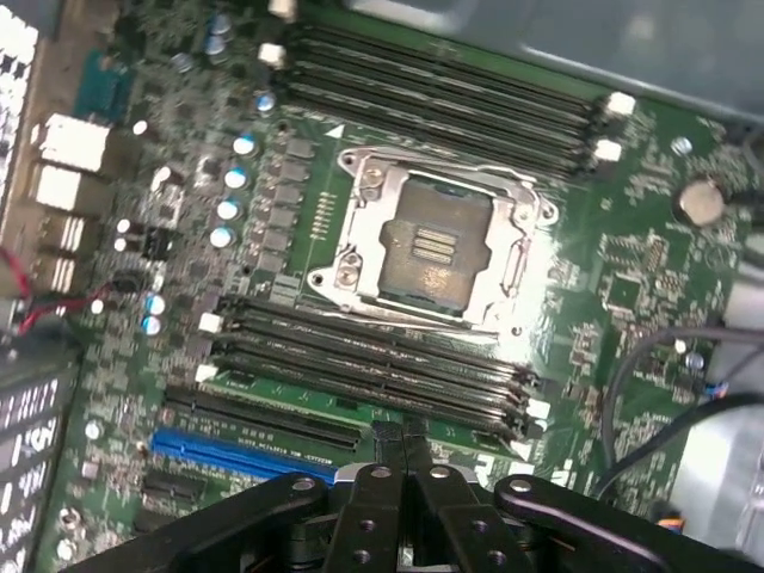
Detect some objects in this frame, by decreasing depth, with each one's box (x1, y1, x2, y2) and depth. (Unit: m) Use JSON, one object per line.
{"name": "black memory slot", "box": [218, 295, 536, 386], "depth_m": 0.216}
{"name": "black memory slot", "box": [215, 357, 523, 439], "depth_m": 0.216}
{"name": "black memory slot", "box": [221, 338, 519, 419], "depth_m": 0.215}
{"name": "black cable", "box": [600, 327, 764, 470], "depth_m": 0.213}
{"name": "black expansion slot", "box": [133, 507, 177, 535], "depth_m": 0.211}
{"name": "black expansion slot", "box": [276, 25, 604, 177], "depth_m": 0.209}
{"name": "black memory slot", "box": [142, 468, 207, 503], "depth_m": 0.207}
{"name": "blue expansion slot", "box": [152, 429, 335, 483], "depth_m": 0.206}
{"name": "black memory slot", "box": [165, 386, 362, 451], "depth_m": 0.206}
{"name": "cylindrical capacitor", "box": [141, 315, 162, 337], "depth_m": 0.205}
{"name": "cylindrical capacitor", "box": [146, 294, 166, 316], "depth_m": 0.204}
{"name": "cylindrical capacitor", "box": [216, 198, 242, 221], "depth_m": 0.204}
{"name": "cylindrical capacitor", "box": [209, 227, 235, 248], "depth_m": 0.204}
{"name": "cylindrical capacitor", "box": [224, 167, 247, 190], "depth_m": 0.202}
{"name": "cylindrical capacitor", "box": [233, 134, 258, 156], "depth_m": 0.202}
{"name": "green motherboard", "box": [36, 0, 757, 572], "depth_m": 0.202}
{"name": "cylindrical capacitor", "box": [204, 36, 228, 64], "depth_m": 0.200}
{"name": "cylindrical capacitor", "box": [113, 236, 142, 253], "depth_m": 0.199}
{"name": "cylindrical capacitor", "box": [116, 218, 146, 235], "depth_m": 0.198}

